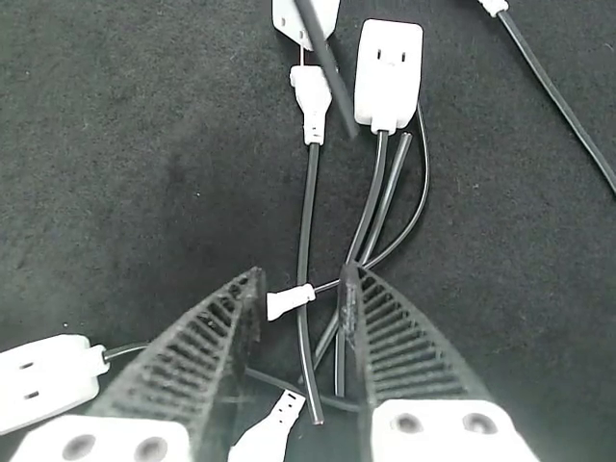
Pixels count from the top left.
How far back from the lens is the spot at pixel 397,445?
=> Around 0.071 m.
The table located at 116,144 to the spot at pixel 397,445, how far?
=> Around 0.195 m.
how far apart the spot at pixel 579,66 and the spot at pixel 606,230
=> Around 0.091 m.
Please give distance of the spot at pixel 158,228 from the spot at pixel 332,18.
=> Around 0.131 m.
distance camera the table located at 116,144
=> Around 0.216 m.
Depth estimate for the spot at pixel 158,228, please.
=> Around 0.207 m.
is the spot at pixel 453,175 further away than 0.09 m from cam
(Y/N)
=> Y.
